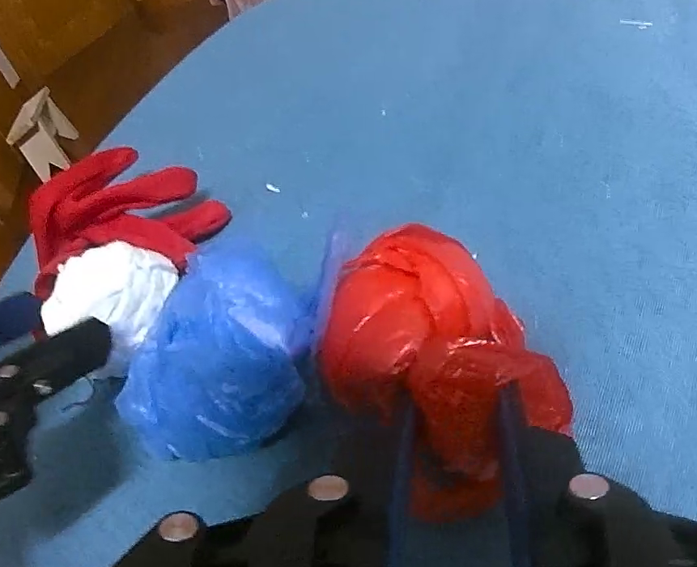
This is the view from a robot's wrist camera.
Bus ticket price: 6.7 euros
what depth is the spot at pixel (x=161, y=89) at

about 379mm

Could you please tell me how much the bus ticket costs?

6.7 euros

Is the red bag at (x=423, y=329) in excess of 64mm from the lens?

yes

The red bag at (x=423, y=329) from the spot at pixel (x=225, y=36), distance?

about 392mm

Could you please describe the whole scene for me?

A blue surface with a curved edge holds a red glove, a crumpled white item, a bunched-up blue plastic bag and a crumpled red plastic bag. Dark gripper parts reach in from the bottom and left, with the red bag between two of the fingers. A brown floor and a small pale wooden object can be seen at the upper left.

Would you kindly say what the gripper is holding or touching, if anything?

The gripper has part of a crumpled red plastic bag between its fingers.

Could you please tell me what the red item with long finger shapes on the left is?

It is a red glove.

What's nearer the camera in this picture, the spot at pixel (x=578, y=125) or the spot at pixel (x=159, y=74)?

the spot at pixel (x=578, y=125)

